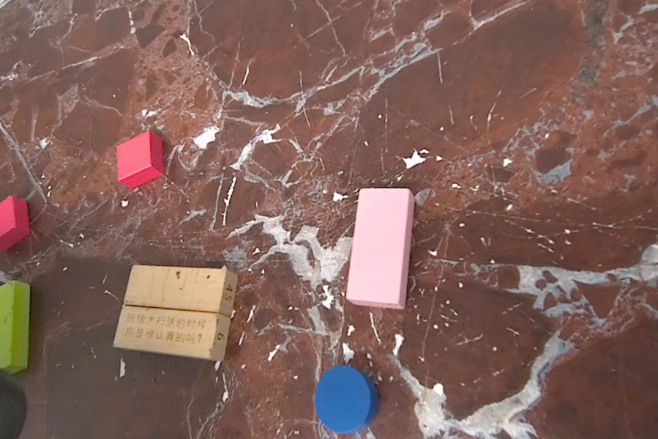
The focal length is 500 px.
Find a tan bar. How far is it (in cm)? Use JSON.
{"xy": [174, 332], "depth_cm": 30.0}
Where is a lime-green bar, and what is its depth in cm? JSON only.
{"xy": [9, 299], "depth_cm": 36.4}
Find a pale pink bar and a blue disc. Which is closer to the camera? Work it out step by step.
Pale pink bar: at (384, 204), depth ≈ 27.5 cm
Blue disc: at (345, 396), depth ≈ 24.8 cm
Comparison: 24.8 < 27.5
Answer: blue disc
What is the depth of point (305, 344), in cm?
28.2
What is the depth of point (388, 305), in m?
0.261
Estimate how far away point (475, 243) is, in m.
0.264
